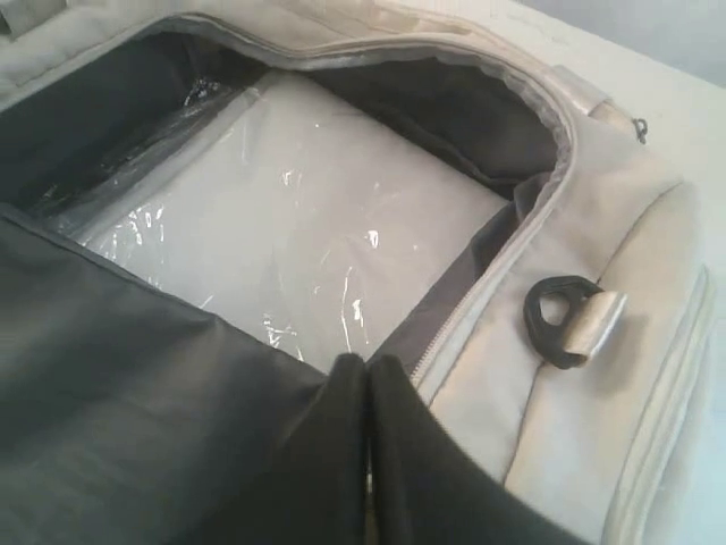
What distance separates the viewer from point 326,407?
0.092 metres

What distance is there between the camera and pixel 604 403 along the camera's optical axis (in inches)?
8.36

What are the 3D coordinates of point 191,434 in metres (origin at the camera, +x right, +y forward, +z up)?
(-0.082, 0.269, -0.088)

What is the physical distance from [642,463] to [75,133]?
36.2 centimetres

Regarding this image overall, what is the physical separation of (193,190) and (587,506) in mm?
306

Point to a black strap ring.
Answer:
(562, 321)

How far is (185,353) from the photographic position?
28.2 cm

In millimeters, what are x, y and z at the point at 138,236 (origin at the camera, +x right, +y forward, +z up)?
(-145, 366, 8)

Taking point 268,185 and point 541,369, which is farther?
point 268,185

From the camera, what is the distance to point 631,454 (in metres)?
0.195

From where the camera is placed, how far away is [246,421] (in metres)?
0.270

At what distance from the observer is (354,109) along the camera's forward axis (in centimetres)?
44.0

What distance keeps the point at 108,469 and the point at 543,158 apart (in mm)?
283

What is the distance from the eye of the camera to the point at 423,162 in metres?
0.418

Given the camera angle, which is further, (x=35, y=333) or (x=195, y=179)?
(x=195, y=179)

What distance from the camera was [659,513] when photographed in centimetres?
18.8

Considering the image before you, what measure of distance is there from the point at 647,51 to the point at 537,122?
0.397 meters

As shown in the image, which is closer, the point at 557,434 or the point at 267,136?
the point at 557,434
